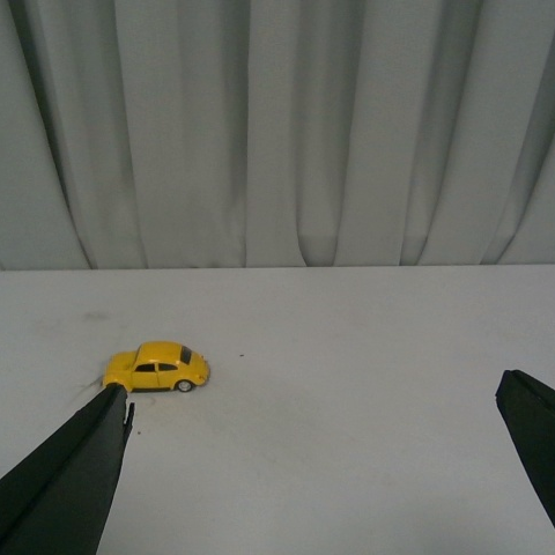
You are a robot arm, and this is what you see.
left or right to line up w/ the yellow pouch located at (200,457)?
I don't see a yellow pouch.
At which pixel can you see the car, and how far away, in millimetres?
(156,367), 402 mm
